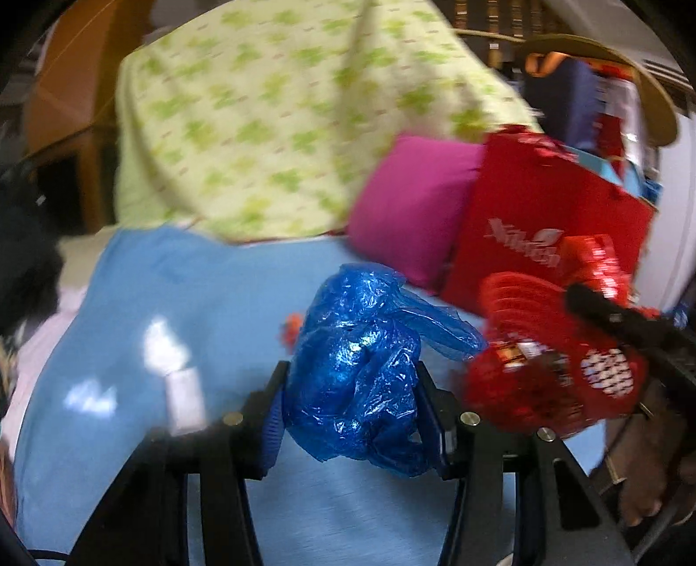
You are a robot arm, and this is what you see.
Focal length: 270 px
What's the 3D distance point 299,464 to point 450,321, in centimeters? Return JSON.
=> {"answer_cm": 19.4}
At which pixel can you see a blue sheet, and how far away, in centimeters? Return JSON.
=> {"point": [181, 295], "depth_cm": 44.6}
what depth is the blue bag at 358,375 at
Measure in centimeters. Return JSON.
=> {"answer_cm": 9.7}
